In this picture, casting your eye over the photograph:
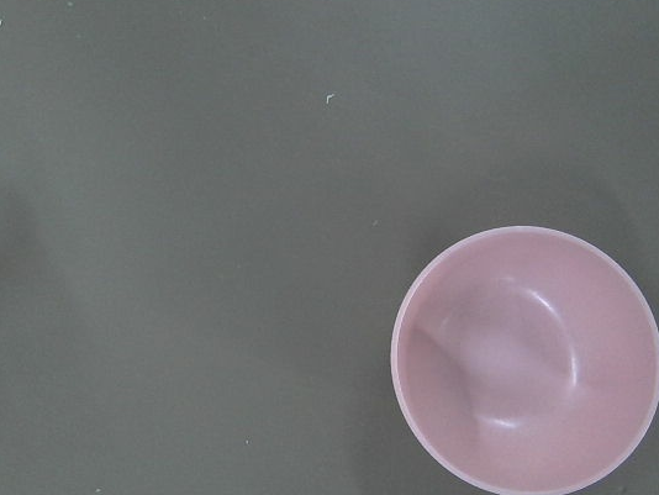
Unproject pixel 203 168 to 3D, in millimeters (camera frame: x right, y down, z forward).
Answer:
(-78, -49, 358)

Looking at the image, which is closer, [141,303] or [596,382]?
[596,382]

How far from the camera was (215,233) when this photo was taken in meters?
0.351

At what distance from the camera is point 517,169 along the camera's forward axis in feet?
1.164

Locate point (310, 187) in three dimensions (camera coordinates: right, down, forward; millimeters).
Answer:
(-12, -37, 355)

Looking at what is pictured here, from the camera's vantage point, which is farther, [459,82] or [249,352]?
[459,82]

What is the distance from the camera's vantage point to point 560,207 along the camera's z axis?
1.152 ft

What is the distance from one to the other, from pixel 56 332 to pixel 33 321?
15mm

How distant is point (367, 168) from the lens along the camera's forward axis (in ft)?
1.168

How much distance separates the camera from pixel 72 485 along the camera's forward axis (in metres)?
0.331

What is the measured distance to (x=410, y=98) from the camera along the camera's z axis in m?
0.362

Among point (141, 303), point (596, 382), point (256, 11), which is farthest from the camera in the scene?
point (256, 11)

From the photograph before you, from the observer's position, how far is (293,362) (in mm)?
340

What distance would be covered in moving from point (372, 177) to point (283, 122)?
6.5cm

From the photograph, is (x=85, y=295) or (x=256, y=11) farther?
(x=256, y=11)

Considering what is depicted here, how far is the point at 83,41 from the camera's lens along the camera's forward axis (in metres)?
0.371

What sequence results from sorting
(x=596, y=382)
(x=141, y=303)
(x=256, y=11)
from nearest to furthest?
(x=596, y=382) < (x=141, y=303) < (x=256, y=11)

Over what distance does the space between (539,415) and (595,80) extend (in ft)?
0.686

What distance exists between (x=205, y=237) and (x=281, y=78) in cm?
11.1

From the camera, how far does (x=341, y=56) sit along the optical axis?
0.367 m

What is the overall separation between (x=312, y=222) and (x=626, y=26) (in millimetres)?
236

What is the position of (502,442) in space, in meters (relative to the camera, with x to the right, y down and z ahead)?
(0.098, 0.111, 0.322)

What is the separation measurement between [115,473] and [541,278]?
27.2cm
